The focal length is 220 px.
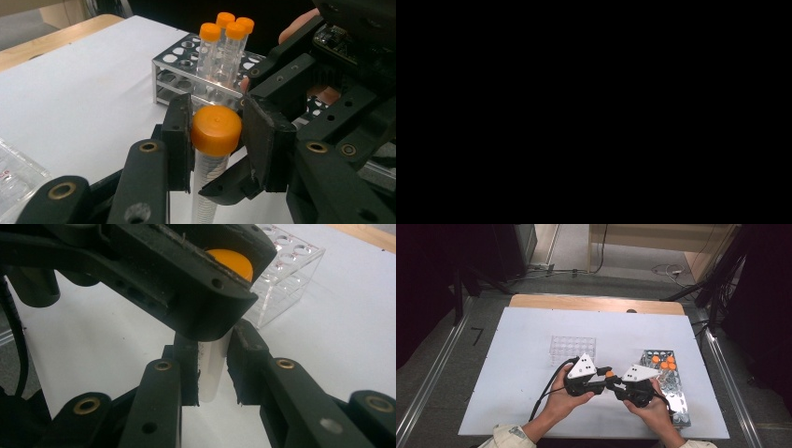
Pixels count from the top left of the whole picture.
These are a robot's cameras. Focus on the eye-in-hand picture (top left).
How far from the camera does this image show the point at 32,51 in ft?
1.404

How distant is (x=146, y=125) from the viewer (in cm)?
29.3

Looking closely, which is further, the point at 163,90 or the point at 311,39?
the point at 163,90

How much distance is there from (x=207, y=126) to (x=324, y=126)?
55 mm

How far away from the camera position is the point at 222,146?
9.1 cm

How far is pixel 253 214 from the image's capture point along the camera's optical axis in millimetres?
223

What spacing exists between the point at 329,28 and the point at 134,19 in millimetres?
505

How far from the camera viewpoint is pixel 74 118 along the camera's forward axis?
0.288 metres

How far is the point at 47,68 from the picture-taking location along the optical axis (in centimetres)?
35.9

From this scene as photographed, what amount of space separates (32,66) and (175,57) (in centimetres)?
25.5

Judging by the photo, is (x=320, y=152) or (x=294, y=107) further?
(x=294, y=107)

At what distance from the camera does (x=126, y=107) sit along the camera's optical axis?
314 mm

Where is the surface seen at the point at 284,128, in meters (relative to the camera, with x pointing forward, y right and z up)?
(0.072, 0.028, -0.005)

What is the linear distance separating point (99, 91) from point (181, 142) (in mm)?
296

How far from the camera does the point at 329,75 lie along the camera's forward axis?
12.6 cm

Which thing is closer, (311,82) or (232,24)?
(311,82)

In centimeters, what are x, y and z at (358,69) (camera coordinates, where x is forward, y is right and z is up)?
(10.8, 7.8, 2.1)
